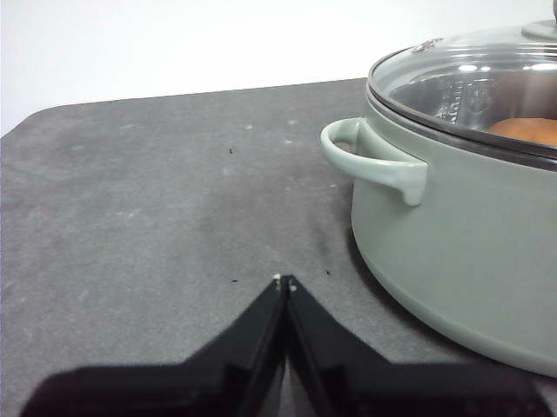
Question: What's the camera depth reading for the orange-brown potato located at (526, 130)?
A: 15 cm
B: 28 cm
C: 54 cm
D: 102 cm
Answer: B

Question: depth check: the lid located at (473, 74) vs the pot located at (461, 234), which is farther
A: the lid
B: the pot
Answer: A

Question: How far does pixel (169, 341) lie from the point of view of this shot?
A: 7 cm
B: 26 cm
C: 14 cm
Answer: B

Question: What's the spatial distance between the pot located at (461, 234) and the orange-brown potato located at (526, 130)?
A: 48 cm
B: 26 cm
C: 14 cm
Answer: C

